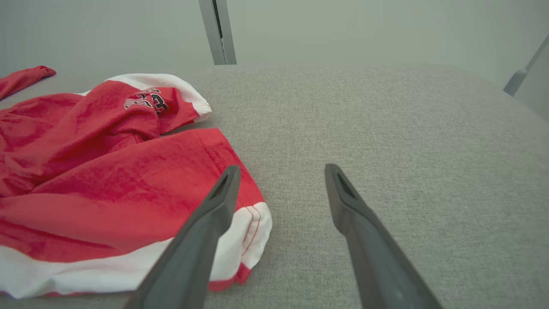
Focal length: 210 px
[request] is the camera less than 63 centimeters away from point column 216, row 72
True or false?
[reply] true
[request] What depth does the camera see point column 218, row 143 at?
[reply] Estimated at 15.9 centimeters.
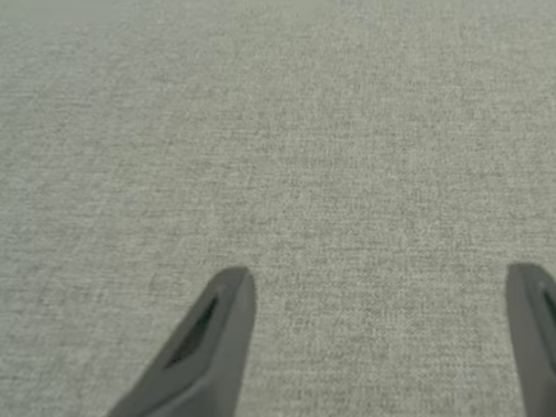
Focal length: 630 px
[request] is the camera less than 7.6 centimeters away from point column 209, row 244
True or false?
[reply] false
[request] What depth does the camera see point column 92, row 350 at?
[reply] Estimated at 15.2 centimeters.
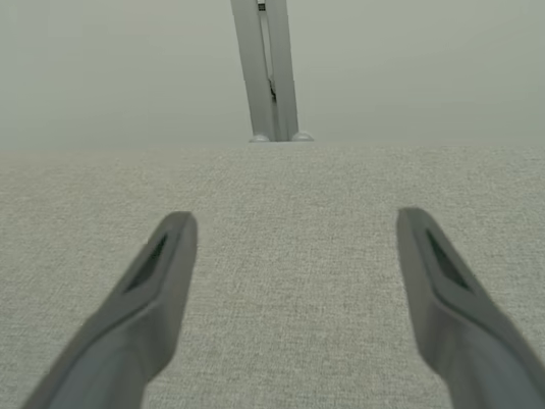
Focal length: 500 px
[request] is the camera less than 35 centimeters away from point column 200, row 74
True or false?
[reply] false
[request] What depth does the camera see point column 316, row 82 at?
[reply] Estimated at 75.7 centimeters.
